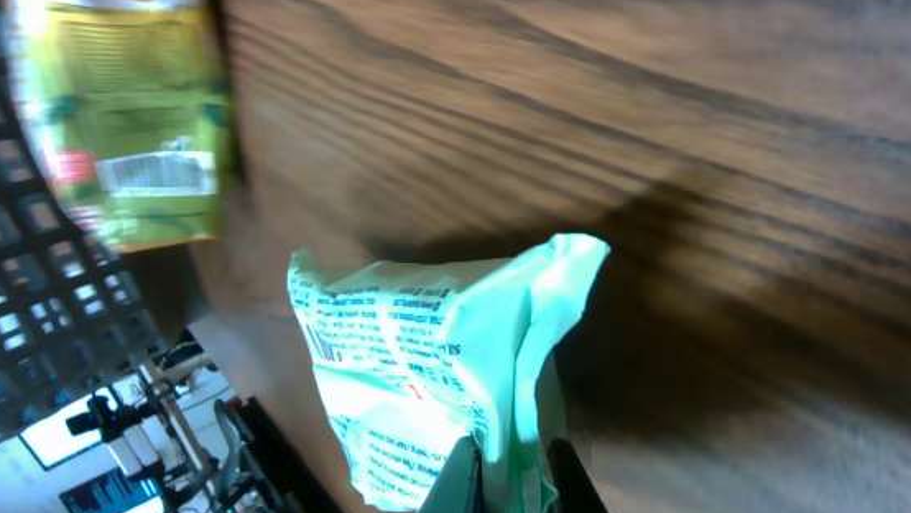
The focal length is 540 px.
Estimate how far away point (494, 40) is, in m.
0.101
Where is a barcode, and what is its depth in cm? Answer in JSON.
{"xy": [168, 171], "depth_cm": 21.9}
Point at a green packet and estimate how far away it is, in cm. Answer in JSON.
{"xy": [117, 76], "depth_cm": 18.1}
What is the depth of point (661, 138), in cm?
8.4
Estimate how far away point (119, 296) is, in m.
0.410
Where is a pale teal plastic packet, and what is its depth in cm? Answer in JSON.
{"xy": [410, 328], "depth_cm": 10.8}
